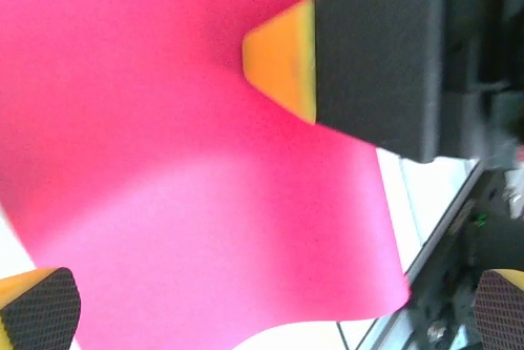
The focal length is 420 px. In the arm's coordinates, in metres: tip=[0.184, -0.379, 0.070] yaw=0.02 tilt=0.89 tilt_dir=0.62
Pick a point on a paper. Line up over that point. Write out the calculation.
Paper: at (147, 93)
Spot straight below the gripper: (130, 235)
Gap right in the picture: about 0.007 m
Gap up in the picture: about 0.049 m
Picture right, in the arm's axes = (cos(yaw), sin(yaw)) = (cos(0.02), sin(0.02)) = (1.000, 0.020)
Picture up, in the arm's axes = (-sin(yaw), cos(yaw)) = (-0.020, 1.000)
Move = gap right * picture right + gap up * picture up = 0.007 * (1.000, 0.020) + 0.049 * (-0.020, 1.000) = (0.006, 0.049) m
Target = tip + move = (0.184, -0.379) + (0.006, 0.049) = (0.190, -0.330) m
Length of the move = sqrt(0.006^2 + 0.049^2) = 0.049 m
Already lined up (within 0.02 m)? 0.049 >= 0.02, so no
